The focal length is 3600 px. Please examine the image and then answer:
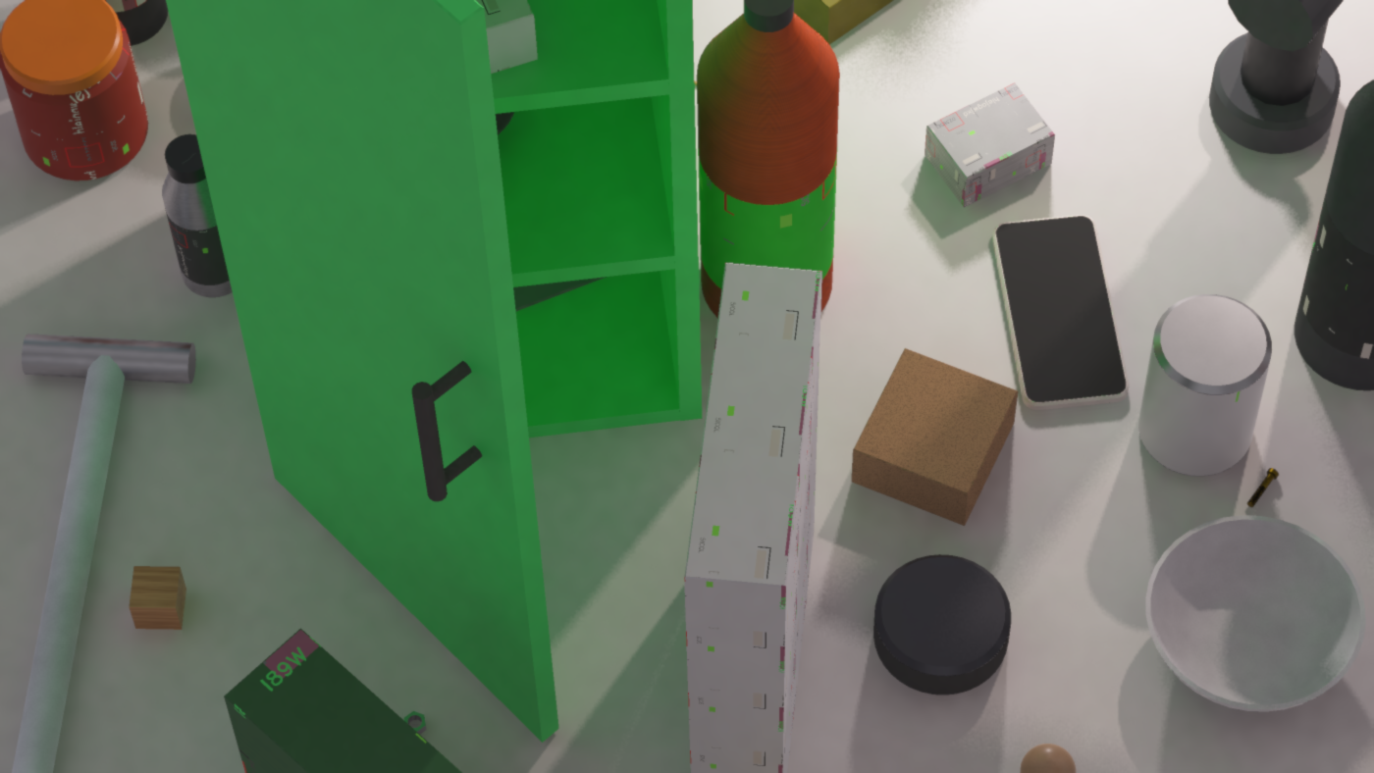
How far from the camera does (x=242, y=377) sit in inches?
93.33

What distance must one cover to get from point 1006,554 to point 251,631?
48.1cm

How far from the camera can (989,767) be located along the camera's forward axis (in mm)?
2216

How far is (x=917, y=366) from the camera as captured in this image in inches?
91.24

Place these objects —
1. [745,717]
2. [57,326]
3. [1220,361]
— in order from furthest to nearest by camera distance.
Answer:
[57,326]
[1220,361]
[745,717]

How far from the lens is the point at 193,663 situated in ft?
7.42

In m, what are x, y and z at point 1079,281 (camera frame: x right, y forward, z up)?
(0.260, 2.390, 0.070)

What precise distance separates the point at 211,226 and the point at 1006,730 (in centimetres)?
60.7

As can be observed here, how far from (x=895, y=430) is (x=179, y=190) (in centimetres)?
48.5

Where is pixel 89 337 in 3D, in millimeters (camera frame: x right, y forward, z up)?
(-392, 2362, 32)

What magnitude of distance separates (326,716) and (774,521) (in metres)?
0.30

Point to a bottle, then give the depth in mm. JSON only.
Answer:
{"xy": [193, 220], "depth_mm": 2324}

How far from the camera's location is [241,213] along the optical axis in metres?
2.02

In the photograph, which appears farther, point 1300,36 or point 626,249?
point 1300,36

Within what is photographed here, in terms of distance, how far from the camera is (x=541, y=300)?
2.38 m

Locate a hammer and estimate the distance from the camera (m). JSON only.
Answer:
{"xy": [80, 509], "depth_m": 2.291}

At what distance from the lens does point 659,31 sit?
2044 mm

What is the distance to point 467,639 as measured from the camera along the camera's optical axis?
221.1cm

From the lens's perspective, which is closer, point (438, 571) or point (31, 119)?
point (438, 571)
